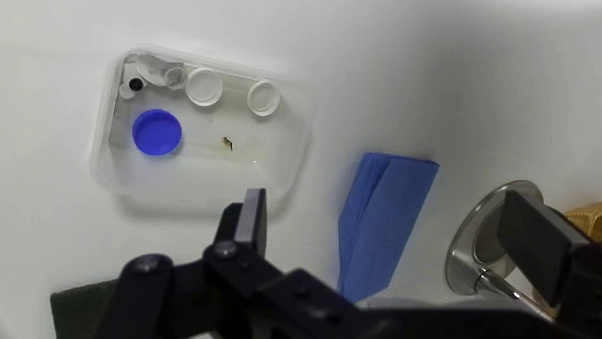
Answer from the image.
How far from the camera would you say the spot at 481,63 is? Close to 541 millimetres.
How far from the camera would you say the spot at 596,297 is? Close to 94 millimetres.
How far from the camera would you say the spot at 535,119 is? Close to 628 millimetres.
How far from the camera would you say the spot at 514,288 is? Close to 672 millimetres.
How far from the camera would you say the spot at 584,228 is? Close to 711 millimetres.
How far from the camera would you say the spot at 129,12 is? Close to 346 millimetres.
